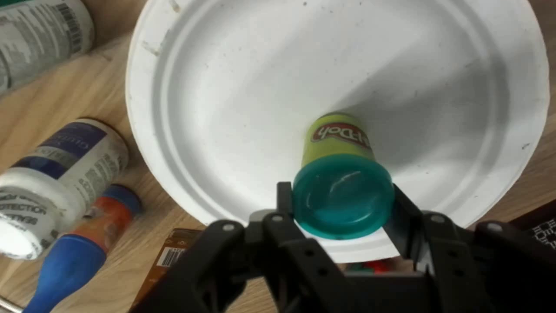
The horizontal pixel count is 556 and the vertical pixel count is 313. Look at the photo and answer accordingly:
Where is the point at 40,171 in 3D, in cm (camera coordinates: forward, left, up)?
(17.1, 12.8, -0.7)

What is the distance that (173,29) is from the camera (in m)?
0.150

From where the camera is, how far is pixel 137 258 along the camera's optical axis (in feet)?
1.014

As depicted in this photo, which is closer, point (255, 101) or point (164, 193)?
point (255, 101)

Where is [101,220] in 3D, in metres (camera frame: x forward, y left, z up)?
(0.222, 0.124, -0.043)

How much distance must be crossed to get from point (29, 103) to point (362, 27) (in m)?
0.218

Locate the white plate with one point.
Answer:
(243, 87)

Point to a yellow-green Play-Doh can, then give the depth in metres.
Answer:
(336, 137), 0.161 metres

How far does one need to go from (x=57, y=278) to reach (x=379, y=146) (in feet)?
0.690

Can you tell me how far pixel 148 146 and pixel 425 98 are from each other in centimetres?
16.1

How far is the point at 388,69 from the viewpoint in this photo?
0.166 meters

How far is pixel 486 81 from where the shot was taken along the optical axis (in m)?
0.154

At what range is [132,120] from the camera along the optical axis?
18.3 centimetres

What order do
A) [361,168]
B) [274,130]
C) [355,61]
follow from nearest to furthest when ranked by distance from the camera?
[361,168], [355,61], [274,130]

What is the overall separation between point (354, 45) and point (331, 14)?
0.064 feet

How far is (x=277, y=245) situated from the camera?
0.342ft

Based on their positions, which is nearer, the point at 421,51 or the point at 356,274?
the point at 356,274

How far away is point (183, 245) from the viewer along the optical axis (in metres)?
0.256

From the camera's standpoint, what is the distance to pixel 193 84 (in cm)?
17.8
